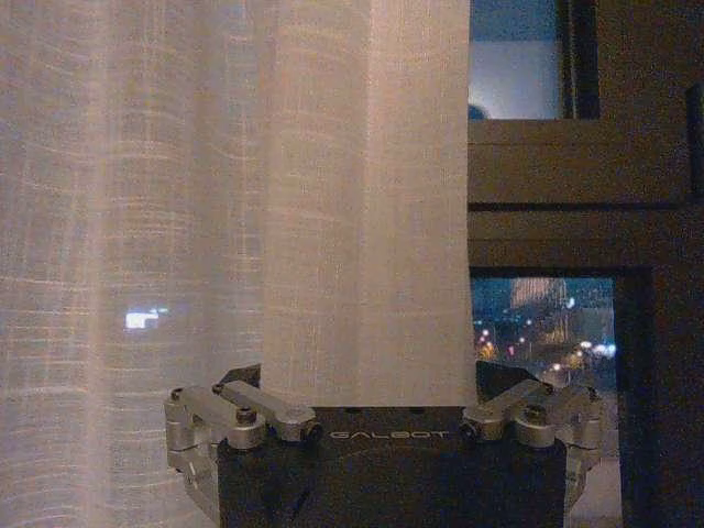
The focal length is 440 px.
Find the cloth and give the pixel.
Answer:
(363, 220)

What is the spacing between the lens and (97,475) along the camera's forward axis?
8.42 inches

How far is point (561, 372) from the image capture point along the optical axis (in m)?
0.381

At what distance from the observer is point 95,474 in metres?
0.214

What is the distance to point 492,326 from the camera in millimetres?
377
